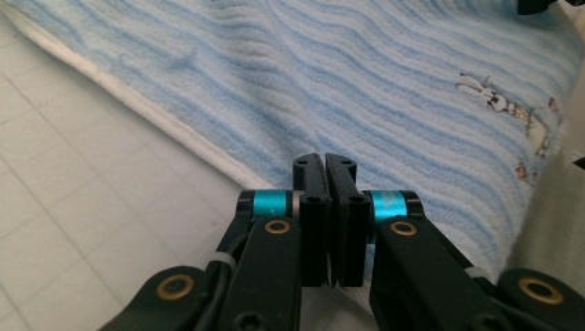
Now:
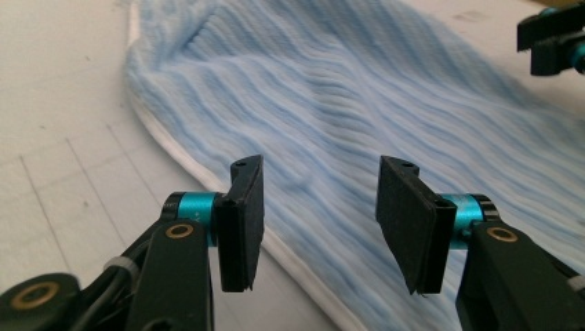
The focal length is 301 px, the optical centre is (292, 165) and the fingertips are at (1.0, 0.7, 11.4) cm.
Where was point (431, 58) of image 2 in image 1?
out of view
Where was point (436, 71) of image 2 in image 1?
out of view
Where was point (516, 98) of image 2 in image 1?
out of view
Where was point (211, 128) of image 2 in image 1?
[87, 21]
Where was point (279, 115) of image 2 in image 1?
[165, 7]
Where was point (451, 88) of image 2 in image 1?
out of view
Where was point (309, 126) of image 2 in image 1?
[198, 14]
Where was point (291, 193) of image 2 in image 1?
[174, 71]
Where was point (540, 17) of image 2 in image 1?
out of view
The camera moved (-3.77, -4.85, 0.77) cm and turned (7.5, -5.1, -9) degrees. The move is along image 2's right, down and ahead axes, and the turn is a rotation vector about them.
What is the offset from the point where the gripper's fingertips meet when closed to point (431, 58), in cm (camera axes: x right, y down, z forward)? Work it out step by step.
Match in image 1: out of view, so can't triangulate
Depth by eye ≈ 22.9 cm
Right of the camera = (x − centre x) × depth ÷ focal length = (431 − 292) × 22.9 ÷ 301 = 10.6 cm
Down from the camera = (y − centre y) × depth ÷ focal length = (58 − 165) × 22.9 ÷ 301 = -8.1 cm
From the fingertips = (right, down, depth) − fingertips = (10.6, -8.1, 22.9) − (1.0, 0.7, 11.4) = (9.6, -8.8, 11.5) cm
Would the fingertips close on that exact spot? no
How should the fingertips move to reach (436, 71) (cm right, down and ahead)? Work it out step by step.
Match in image 1: out of view, so can't triangulate
Depth by eye ≈ 23.1 cm
Right of the camera ≈ 11.2 cm
Down from the camera ≈ -7.3 cm
From the fingertips = (right, down, depth) − fingertips = (11.2, -7.3, 23.1) − (1.0, 0.7, 11.4) = (10.2, -8.0, 11.7) cm
Would the fingertips close on that exact spot? no
